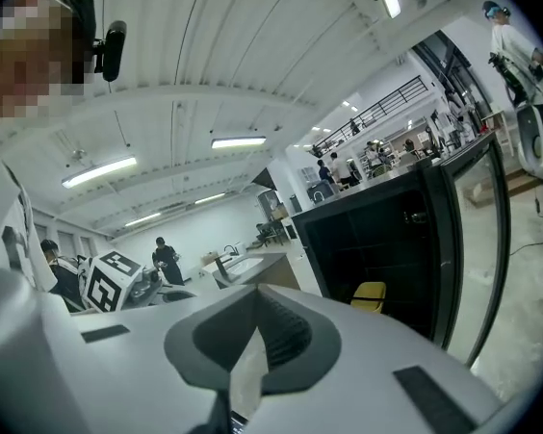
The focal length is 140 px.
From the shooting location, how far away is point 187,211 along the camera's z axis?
445.2 cm

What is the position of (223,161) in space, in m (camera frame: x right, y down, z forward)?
(-1.180, -1.399, 3.360)

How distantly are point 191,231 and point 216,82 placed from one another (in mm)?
4305

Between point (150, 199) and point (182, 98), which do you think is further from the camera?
point (150, 199)

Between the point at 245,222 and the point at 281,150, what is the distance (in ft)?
9.382

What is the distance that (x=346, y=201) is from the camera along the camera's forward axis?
0.321 meters

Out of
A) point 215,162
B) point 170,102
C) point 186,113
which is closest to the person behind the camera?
point 170,102

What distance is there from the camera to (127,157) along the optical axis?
53.01 inches

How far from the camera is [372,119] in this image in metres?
4.061

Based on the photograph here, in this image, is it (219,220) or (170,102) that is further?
(219,220)

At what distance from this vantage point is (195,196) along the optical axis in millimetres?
4218

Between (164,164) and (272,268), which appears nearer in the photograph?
(272,268)

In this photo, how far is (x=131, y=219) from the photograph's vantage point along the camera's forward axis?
124.79 inches

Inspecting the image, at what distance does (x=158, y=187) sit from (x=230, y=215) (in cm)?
267.7

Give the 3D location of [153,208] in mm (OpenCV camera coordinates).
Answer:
(-3431, -232, 3474)

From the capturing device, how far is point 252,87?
1712 mm

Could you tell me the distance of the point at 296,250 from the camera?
3.557 meters

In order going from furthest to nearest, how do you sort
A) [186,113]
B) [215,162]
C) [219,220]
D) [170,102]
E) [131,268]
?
[219,220]
[215,162]
[186,113]
[170,102]
[131,268]

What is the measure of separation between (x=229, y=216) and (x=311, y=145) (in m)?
4.121

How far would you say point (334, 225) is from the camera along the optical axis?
19.08 inches

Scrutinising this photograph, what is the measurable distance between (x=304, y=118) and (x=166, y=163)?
10.931ft

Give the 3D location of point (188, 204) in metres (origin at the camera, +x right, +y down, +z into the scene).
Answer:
(-2.808, -0.412, 4.443)

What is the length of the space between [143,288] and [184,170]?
11.011ft
